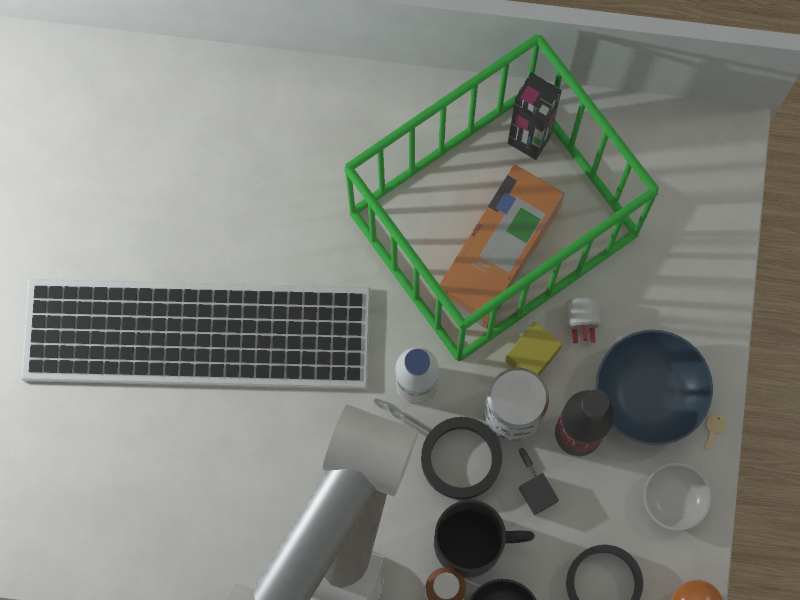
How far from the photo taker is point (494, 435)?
2.38 metres

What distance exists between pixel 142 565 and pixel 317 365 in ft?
1.08

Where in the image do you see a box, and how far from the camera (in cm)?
[533, 115], 232.0 cm

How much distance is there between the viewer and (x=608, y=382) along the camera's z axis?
7.866 feet

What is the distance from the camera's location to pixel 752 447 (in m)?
3.28

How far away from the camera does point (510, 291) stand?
2223 millimetres

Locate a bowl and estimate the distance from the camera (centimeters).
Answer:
[656,386], 240.9 centimeters

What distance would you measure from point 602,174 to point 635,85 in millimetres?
123

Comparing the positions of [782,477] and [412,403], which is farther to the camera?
[782,477]

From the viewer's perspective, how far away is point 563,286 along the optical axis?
7.968 feet

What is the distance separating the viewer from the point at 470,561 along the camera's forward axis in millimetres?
2363

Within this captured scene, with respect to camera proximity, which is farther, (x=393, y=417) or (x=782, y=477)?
(x=782, y=477)

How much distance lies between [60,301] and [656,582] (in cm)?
82.3

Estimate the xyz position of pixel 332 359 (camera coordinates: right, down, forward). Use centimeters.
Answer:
(-8.5, 7.5, 240.5)

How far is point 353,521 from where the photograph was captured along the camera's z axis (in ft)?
6.51

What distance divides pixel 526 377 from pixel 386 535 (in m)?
0.27

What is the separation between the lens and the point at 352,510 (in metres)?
1.98

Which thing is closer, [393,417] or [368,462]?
[368,462]

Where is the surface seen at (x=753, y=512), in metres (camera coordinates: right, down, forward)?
(0.600, 0.361, 3.259)
